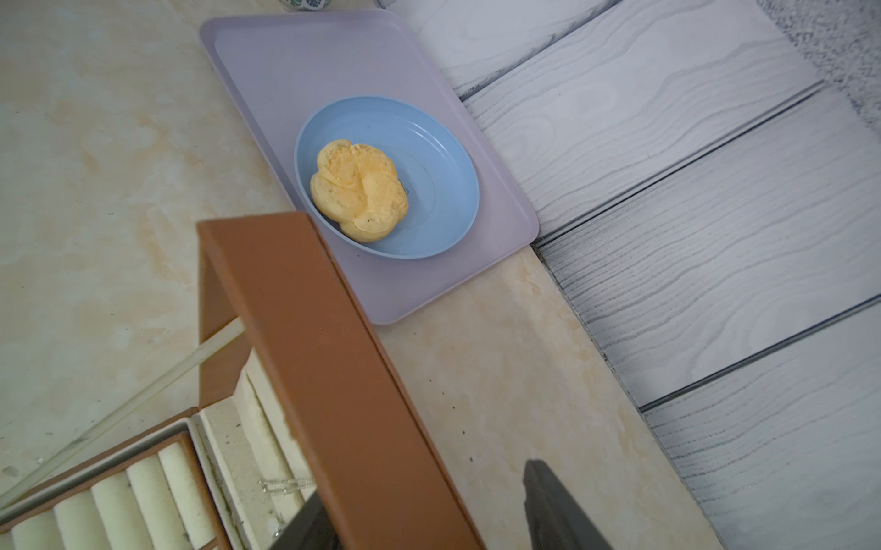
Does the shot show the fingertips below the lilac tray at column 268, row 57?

Yes.

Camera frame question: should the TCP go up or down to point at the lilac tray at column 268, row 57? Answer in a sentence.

In the camera picture, the vertical way to aim at the lilac tray at column 268, row 57 is up.

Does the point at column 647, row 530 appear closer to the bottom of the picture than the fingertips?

Yes.

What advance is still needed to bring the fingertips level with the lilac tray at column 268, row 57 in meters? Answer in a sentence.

Along where the gripper points, the separation between its tips and the lilac tray at column 268, row 57 is 0.366 m.

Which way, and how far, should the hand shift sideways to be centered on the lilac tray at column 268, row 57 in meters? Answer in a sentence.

The left/right displacement of the lilac tray at column 268, row 57 relative to the tool tip is 0.197 m left.

